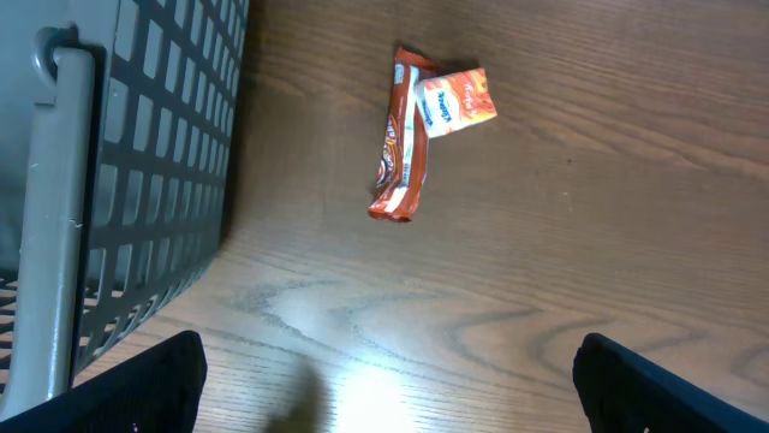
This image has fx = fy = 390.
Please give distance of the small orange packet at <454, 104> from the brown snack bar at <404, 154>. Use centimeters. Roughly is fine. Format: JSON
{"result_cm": 7}
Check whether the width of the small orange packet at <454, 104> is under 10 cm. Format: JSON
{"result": true}
